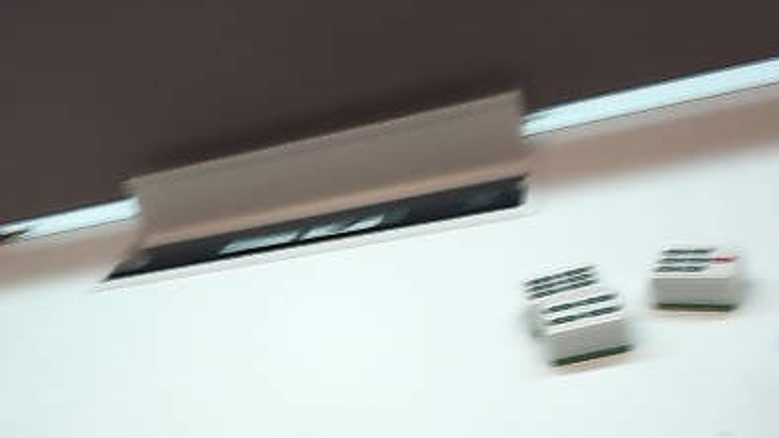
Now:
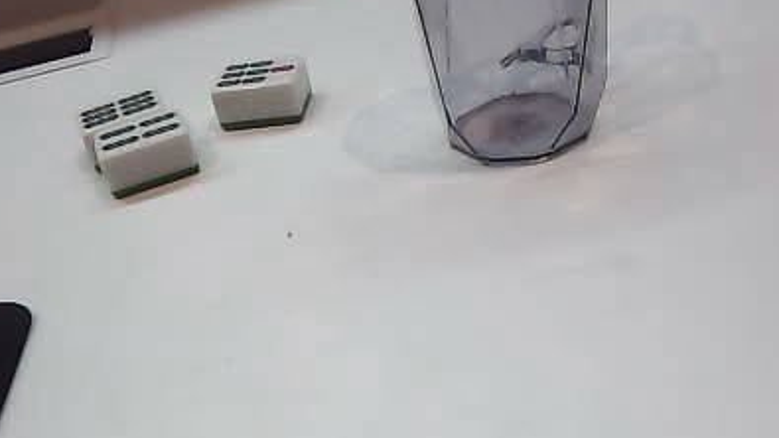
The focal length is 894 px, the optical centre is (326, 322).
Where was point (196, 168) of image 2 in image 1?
[629, 346]
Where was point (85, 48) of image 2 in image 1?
[516, 200]
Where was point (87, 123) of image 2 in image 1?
[534, 293]
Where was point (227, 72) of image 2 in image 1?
[667, 256]
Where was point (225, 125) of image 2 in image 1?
[658, 305]
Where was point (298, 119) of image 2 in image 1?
[732, 307]
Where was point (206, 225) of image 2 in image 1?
[640, 409]
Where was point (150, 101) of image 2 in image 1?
[592, 278]
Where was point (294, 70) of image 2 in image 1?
[734, 262]
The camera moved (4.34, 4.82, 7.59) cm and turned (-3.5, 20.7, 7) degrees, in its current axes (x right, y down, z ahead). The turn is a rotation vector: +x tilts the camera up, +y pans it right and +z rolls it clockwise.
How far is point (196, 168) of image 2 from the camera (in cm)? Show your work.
In image 1: (629, 346)
Lens distortion: small
Corrected for the turn = (629, 346) rotated by (3.5, -20.7, -7) degrees = (293, 275)
Disparity in y = 275 - 168 = 107 px
Pixels from centre = 275 - 322 = -47 px
Depth = (focal length × move down - pixels from centre × move ahead) / disparity = (894 × 4.82 - (-47) × 7.59) / 107 = (4309.08 - (-356.73)) / 107 = 4665.81 / 107 = 43.6 cm
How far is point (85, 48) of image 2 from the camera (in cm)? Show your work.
In image 1: (516, 200)
Lens distortion: small
Corrected for the turn = (516, 200) rotated by (3.5, -20.7, -7) degrees = (170, 142)
Disparity in y = 142 - 48 = 94 px
Pixels from centre = 142 - 322 = -180 px
Depth = (focal length × move down - pixels from centre × move ahead) / disparity = (894 × 4.82 - (-180) × 7.59) / 94 = (4309.08 - (-1366.2)) / 94 = 5675.28 / 94 = 60.4 cm
